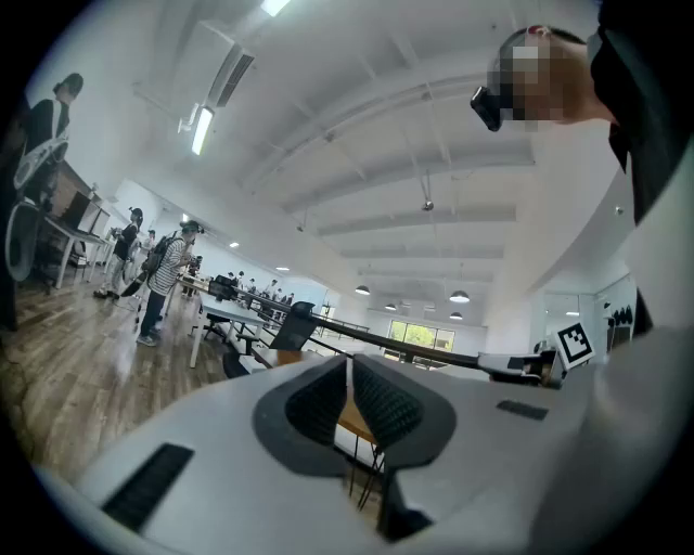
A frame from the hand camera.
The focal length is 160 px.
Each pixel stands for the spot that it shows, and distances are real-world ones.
Prompt: If I drew a straight line from the spot at pixel (441, 227) to the spot at pixel (429, 151), how long would it be?
Response: 199 cm

Prompt: If I drew a straight line from the spot at pixel (413, 338) to the spot at pixel (462, 269), how long would it be?
Response: 305 cm

Prompt: If I drew a straight line from the spot at pixel (420, 207) to the spot at pixel (226, 282), how long would it be?
Response: 441 cm

Prompt: Looking at this photo, what's the depth of the spot at pixel (429, 151)?
Response: 201 cm

